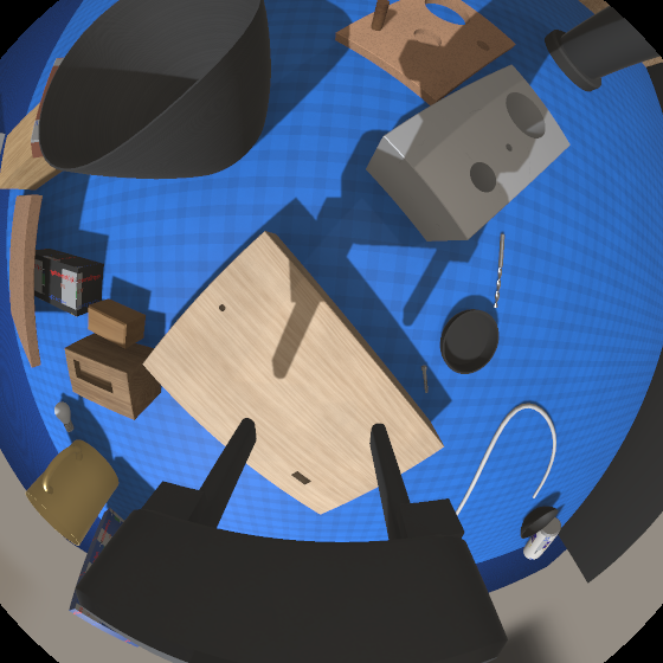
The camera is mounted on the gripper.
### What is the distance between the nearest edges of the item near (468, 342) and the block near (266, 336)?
1.6 inches.

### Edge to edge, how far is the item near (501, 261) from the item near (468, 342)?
0.5 inches.

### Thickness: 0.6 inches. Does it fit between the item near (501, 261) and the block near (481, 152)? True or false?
True.

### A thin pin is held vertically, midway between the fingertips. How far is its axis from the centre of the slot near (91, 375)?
7.4 inches.

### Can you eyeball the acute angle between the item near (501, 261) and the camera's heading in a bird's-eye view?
5°.

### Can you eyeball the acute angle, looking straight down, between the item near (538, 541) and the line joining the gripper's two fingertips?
76°.

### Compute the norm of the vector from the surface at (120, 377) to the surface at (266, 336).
4.9 inches.

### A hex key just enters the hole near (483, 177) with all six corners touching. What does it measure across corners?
0.7 inches.

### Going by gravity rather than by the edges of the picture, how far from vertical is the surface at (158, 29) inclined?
7°.

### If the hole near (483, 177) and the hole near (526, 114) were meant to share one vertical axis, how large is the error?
2.7 inches.

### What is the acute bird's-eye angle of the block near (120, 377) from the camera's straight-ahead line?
74°.

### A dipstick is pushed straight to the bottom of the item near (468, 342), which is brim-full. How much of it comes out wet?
0.4 inches.

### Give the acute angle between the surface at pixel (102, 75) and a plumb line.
7°.

